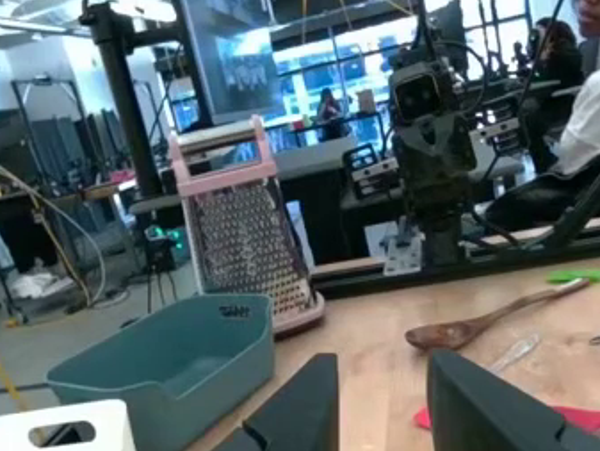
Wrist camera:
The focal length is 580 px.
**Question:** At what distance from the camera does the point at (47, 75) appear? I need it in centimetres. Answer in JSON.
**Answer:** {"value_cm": 538.0}

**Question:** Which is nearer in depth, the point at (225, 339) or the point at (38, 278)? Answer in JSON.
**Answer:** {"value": "point at (225, 339)"}

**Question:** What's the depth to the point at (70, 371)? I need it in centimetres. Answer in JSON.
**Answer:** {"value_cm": 54.4}

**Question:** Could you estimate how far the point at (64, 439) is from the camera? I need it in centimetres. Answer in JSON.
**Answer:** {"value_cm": 45.5}

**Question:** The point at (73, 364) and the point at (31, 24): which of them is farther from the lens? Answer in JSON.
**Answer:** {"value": "point at (31, 24)"}

